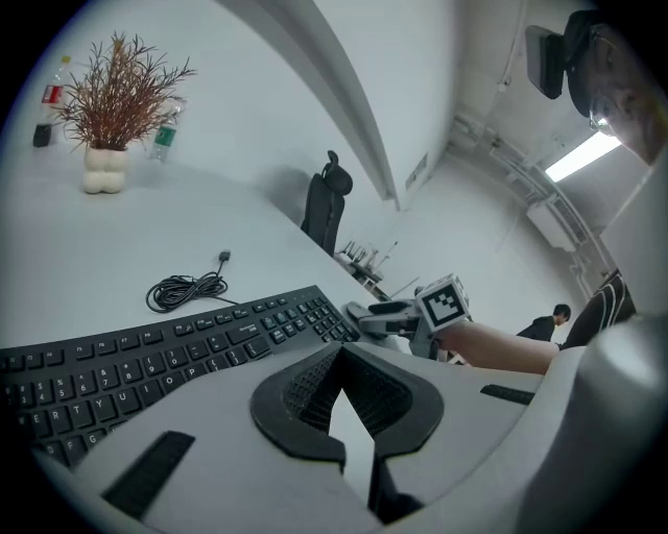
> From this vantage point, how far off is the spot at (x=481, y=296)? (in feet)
It's about 7.2 feet away.
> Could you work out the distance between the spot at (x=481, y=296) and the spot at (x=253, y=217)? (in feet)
It's about 11.0 feet.
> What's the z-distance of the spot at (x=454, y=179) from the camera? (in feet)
It's 7.3 feet away.
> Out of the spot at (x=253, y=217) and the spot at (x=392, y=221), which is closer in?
The spot at (x=253, y=217) is closer to the camera.
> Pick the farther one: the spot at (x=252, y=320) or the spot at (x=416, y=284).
The spot at (x=416, y=284) is further away.
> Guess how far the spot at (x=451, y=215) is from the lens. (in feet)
It's roughly 7.6 feet from the lens.
